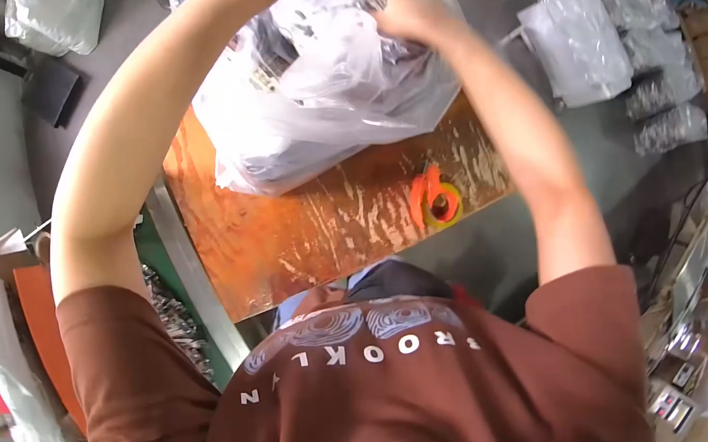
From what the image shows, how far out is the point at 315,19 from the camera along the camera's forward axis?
0.348 meters

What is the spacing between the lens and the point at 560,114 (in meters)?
1.729

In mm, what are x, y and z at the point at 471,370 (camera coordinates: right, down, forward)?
(86, 109, 206)

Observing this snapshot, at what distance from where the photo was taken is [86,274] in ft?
0.466

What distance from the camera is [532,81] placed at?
5.308 ft

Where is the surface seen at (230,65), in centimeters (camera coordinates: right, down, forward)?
(-18.1, -23.1, 41.7)

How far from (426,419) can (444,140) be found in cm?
74.8

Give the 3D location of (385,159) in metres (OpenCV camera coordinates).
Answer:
(0.079, -0.152, 0.792)

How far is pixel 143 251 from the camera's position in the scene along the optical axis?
0.701 metres

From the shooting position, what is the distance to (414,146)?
2.646 ft

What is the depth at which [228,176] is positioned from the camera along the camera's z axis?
2.278 ft

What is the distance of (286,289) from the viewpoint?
0.778m

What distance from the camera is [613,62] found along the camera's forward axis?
3.326 ft
